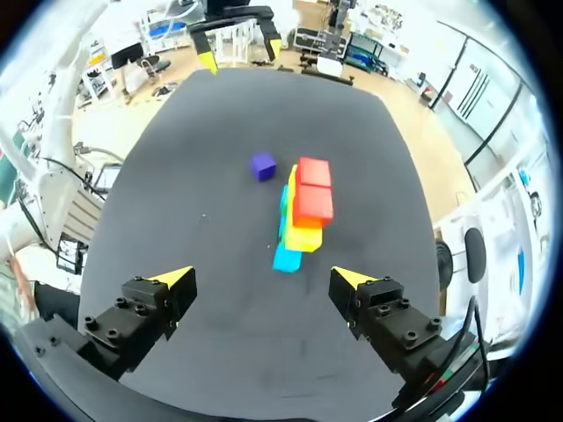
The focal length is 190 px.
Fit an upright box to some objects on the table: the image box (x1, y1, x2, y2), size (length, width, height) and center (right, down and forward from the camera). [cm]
- purple cube: [252, 152, 276, 182], [3.6, 3.3, 2.8], [-3.0, -6.8, 29.0] cm

